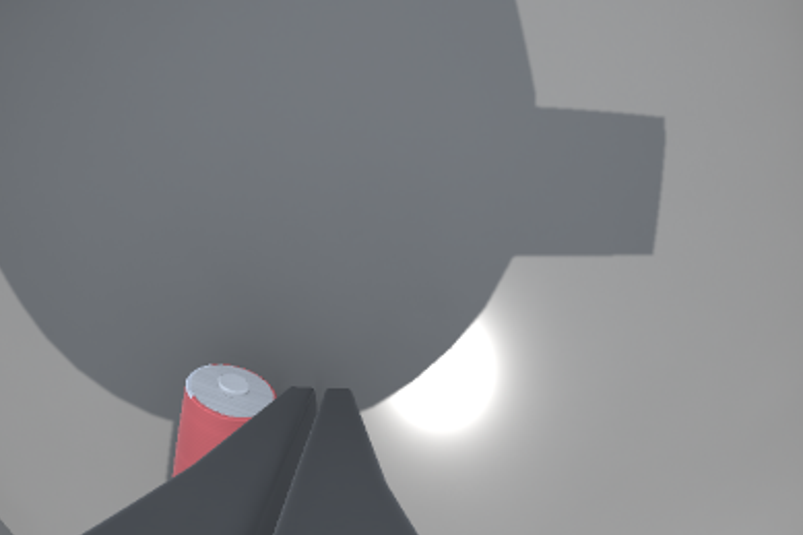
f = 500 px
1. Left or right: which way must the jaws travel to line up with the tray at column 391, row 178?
right
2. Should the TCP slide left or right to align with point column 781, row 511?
right
